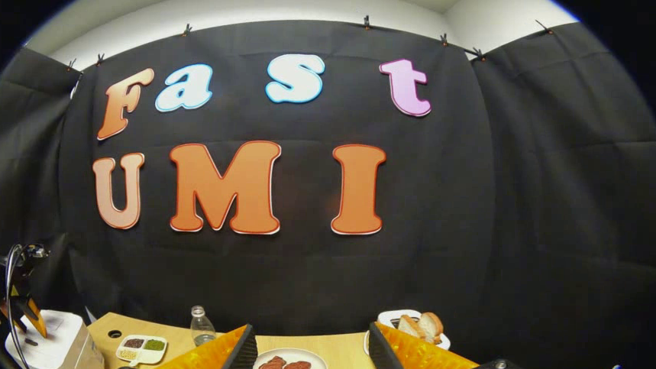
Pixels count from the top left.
The spot at (137,157) closer than 20in to the lens? Write 1 for yes and 0 for no. 0
Please report the distance between the lens and the spot at (308,69). ~30.0in
Depth estimate for the spot at (146,114), please. ~26.8in
How far do you reckon the spot at (383,238) is from the spot at (463,177)? ~15.7in
Depth reading at the spot at (383,238)? ~28.9in
Judge whether the spot at (463,177) lies more than 60in away from the camera. Write 1 for yes and 0 for no. 0
What's the z-distance of the spot at (212,282) from the camera? ~26.2in
Determine whether the spot at (261,328) is located at a distance greater than 50in from the camera. Write 1 for yes and 0 for no. 0
